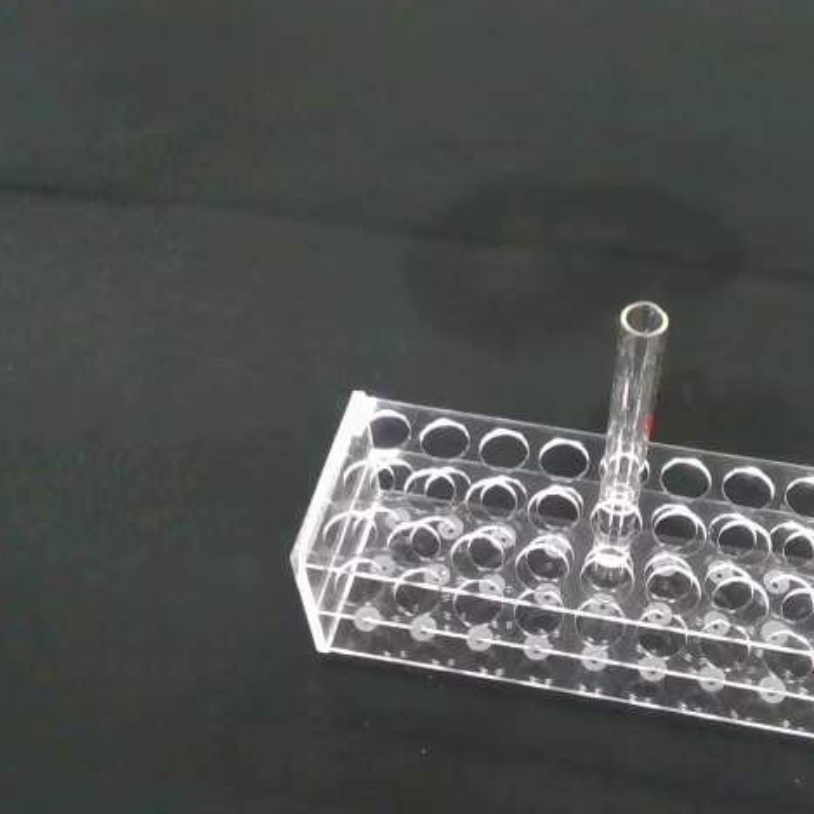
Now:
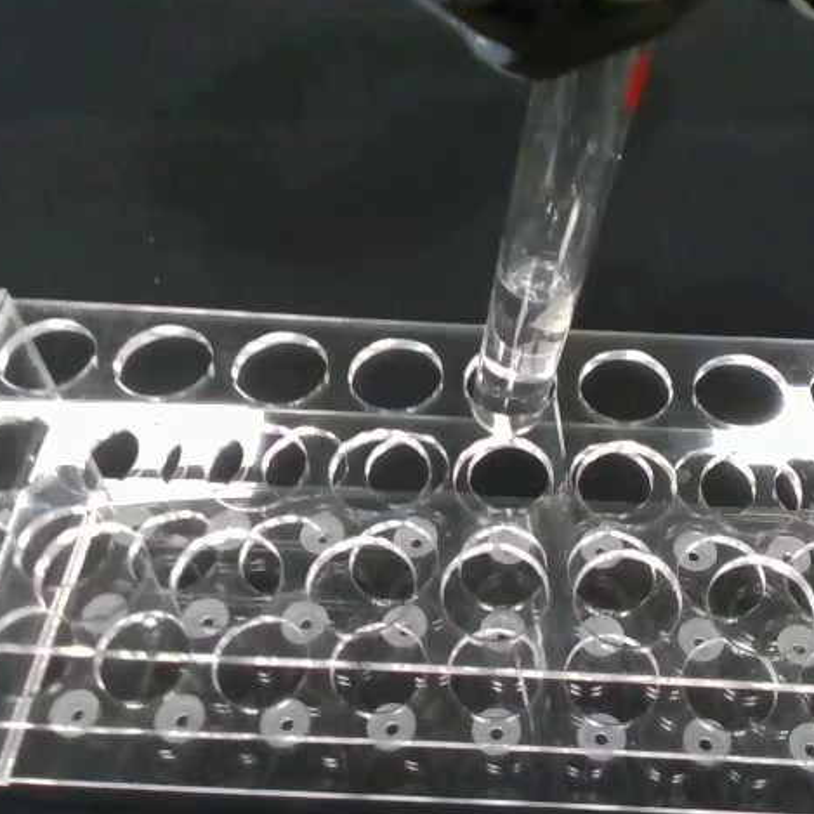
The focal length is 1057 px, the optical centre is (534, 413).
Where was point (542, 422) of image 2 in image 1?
[638, 492]
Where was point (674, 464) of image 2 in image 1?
[709, 522]
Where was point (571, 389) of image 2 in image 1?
[656, 477]
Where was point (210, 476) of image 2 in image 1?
[457, 498]
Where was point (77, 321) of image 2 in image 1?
[399, 412]
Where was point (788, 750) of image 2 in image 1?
[758, 691]
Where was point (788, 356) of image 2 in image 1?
[777, 471]
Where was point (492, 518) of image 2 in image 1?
[605, 540]
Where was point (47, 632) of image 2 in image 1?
[372, 570]
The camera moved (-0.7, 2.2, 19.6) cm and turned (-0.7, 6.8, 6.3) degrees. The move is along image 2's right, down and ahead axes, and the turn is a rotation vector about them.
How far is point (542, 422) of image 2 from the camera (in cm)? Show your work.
Same point in image 1: (638, 492)
Lens distortion: small
With the camera's turn undone = (638, 492) rotated by (0.7, -6.8, -6.3) degrees = (520, 474)
Shift in y = 474 - 422 = 52 px
Pixels from centre = 474 - 413 = 61 px
Depth = (focal length * move down - pixels from centre * move ahead) / shift = (1057 * 2.2 - 61 * 19.6) / 52 = (2325.4 - 1195.6) / 52 = 1129.8 / 52 = 21.7 cm
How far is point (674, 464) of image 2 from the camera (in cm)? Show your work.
Same point in image 1: (709, 522)
Lens distortion: small
With the camera's turn undone = (709, 522) rotated by (0.7, -6.8, -6.3) degrees = (592, 495)
Shift in x = 592 - 674 = -82 px
Pixels from centre = 592 - 534 = 58 px
Depth = (focal length * move right - pixels from centre * move ahead) / shift = (1057 * (-0.7) - 58 * 19.6) / (-82) = (-739.9 - 1136.8) / (-82) = -1876.7 / (-82) = 22.9 cm
